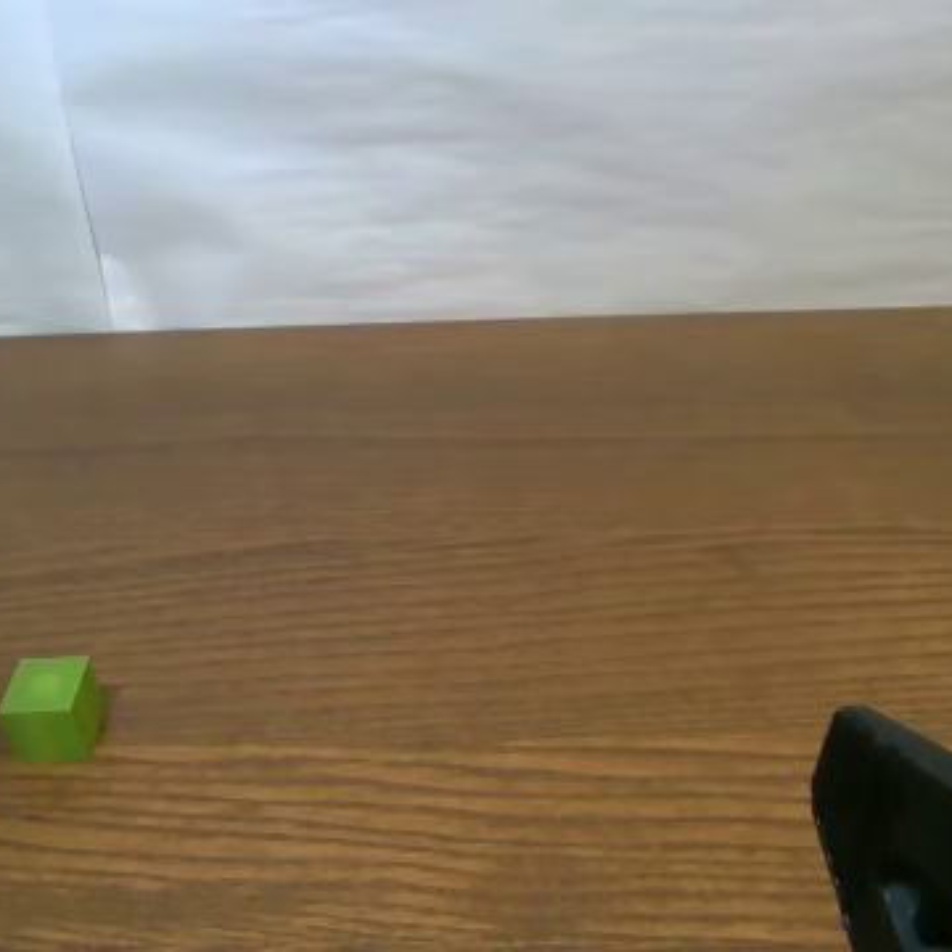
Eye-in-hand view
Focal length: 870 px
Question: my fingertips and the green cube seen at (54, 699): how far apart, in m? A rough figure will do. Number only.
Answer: 0.25

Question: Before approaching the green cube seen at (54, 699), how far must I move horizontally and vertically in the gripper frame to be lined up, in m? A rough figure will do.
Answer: left by 0.12 and down by 0.14

